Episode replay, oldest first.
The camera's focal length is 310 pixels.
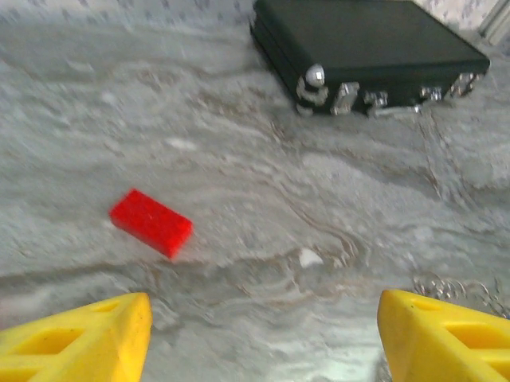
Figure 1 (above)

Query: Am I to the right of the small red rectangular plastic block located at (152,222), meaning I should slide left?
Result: yes
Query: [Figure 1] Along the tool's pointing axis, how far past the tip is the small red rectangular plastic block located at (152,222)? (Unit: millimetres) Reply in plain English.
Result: Approximately 150 mm.
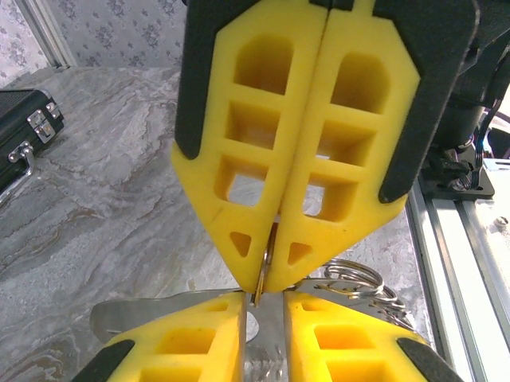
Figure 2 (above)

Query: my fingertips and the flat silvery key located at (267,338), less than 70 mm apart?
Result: no
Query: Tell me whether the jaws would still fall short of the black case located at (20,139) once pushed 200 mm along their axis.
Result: yes
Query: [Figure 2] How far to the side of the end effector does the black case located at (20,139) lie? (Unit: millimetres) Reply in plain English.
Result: Should be 308 mm to the left.
